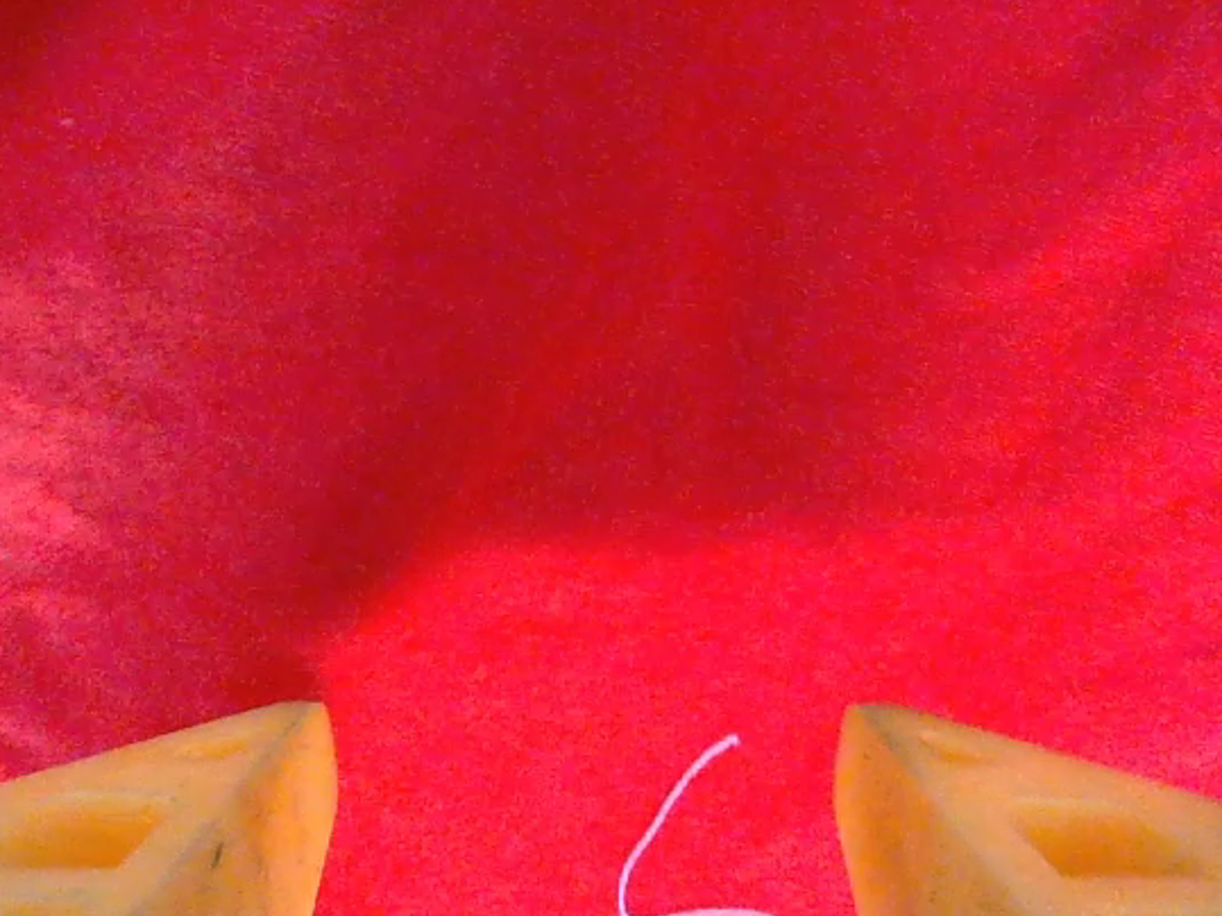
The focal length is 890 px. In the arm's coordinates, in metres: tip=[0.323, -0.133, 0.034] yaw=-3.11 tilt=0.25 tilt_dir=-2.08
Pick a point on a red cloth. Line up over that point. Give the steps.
Red cloth: pixel (576, 325)
Where the gripper would land: (572, 639)
Gap right in the picture ≈ 0.000 m
Gap up in the picture ≈ 0.038 m
Picture right, in the arm's axes = (cos(yaw), sin(yaw)) = (cos(-3.11), sin(-3.11)) = (-1.000, -0.032)
Picture up, in the arm's axes = (-sin(yaw), cos(yaw)) = (0.032, -1.000)
Move = gap right × picture right + gap up × picture up = 0.000 × (-1.000, -0.032) + 0.038 × (0.032, -1.000) = (0.001, -0.038) m
Target = tip + move = (0.323, -0.133) + (0.001, -0.038) = (0.324, -0.171) m
Distance to move = √(0.001² + (-0.038)²) = 0.038 m
Already lined up (within 0.02 m)? 0.038 ≥ 0.02, so no
